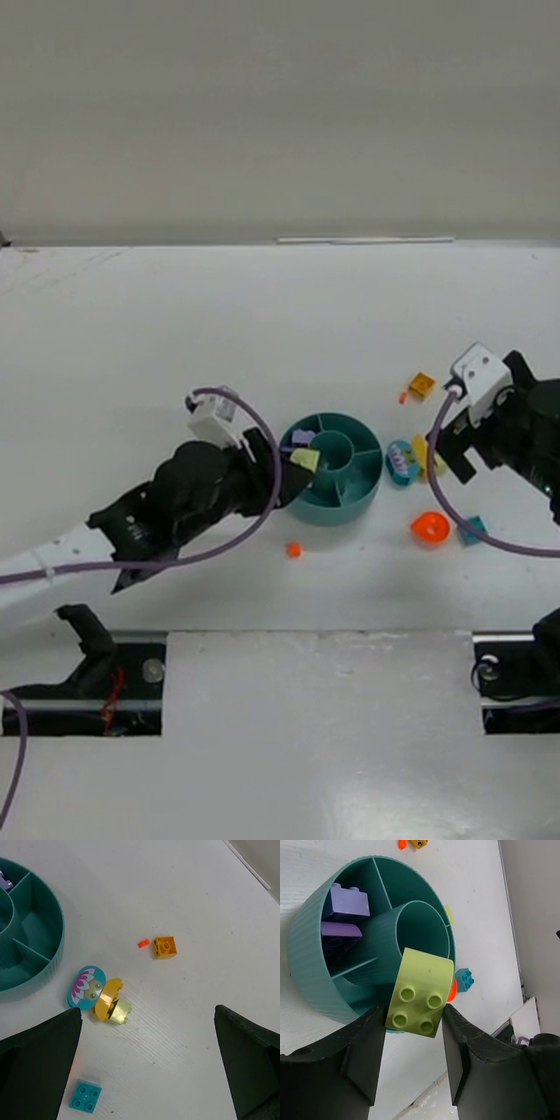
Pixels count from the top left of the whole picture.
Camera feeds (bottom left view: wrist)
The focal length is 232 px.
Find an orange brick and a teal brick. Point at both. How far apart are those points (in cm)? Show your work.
Orange brick: at (164, 947), depth ≈ 38.5 cm
Teal brick: at (86, 1095), depth ≈ 28.9 cm
Gap in the image plane ≈ 22.6 cm
Depth gap = 38.5 - 28.9 = 9.6 cm
Distance = √(gap in the image plane² + depth gap²) = √(22.6² + 9.6²) = 24.6 cm
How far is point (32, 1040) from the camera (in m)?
0.092
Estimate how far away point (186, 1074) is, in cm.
36.5
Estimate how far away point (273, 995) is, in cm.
46.9
